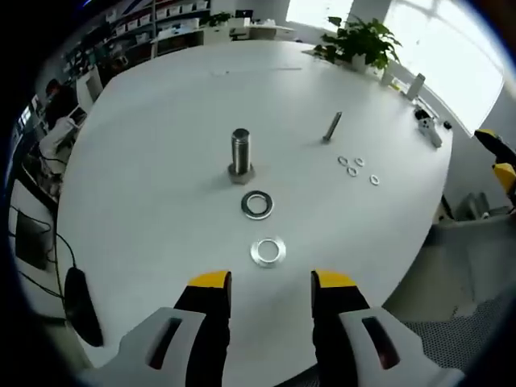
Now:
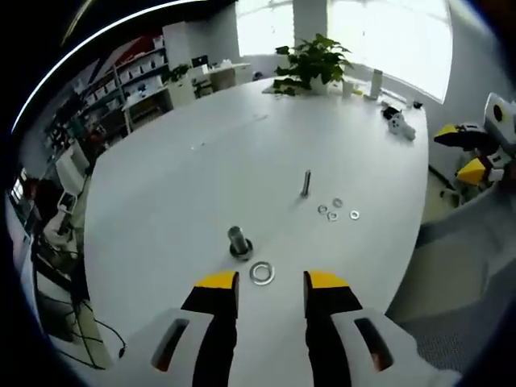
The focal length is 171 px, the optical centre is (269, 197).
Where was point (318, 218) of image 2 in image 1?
[335, 168]
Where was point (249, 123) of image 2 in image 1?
[282, 69]
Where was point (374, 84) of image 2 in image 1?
[414, 85]
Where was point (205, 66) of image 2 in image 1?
[247, 19]
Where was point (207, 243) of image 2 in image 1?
[202, 157]
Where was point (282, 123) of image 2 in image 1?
[316, 79]
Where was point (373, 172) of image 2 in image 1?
[397, 153]
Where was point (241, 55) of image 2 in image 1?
[287, 20]
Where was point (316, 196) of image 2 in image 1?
[338, 146]
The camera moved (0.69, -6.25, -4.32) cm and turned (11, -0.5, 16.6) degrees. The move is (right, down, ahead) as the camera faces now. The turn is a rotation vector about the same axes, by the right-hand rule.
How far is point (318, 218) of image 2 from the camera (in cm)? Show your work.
Same point in image 1: (335, 168)
Lens distortion: too large to triangulate
Estimated depth ≈ 29.1 cm
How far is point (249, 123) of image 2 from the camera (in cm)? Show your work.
Same point in image 1: (282, 69)
Lens distortion: too large to triangulate
Estimated depth ≈ 54.4 cm
